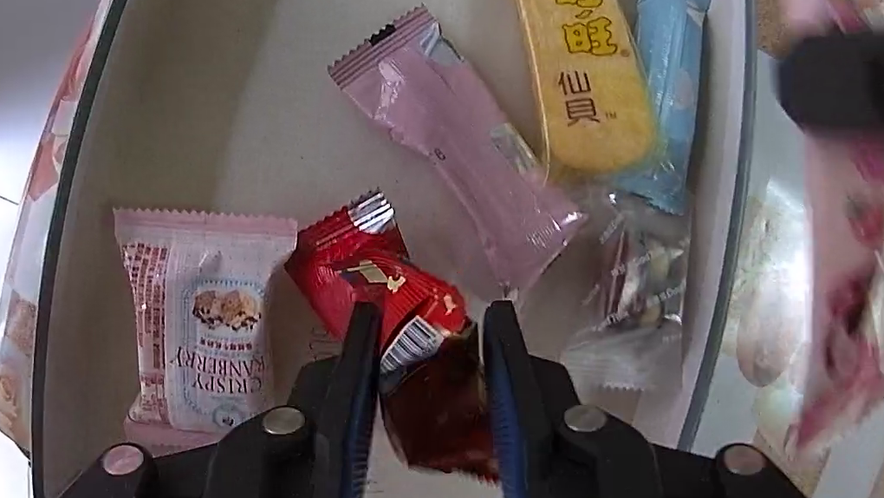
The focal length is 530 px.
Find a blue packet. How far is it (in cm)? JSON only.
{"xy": [671, 6], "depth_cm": 18.0}
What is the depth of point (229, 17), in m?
0.169
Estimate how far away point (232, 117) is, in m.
0.167
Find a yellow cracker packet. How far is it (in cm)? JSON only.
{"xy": [589, 84], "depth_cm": 15.9}
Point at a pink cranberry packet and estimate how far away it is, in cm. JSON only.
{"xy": [406, 76], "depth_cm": 16.4}
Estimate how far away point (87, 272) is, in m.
0.146
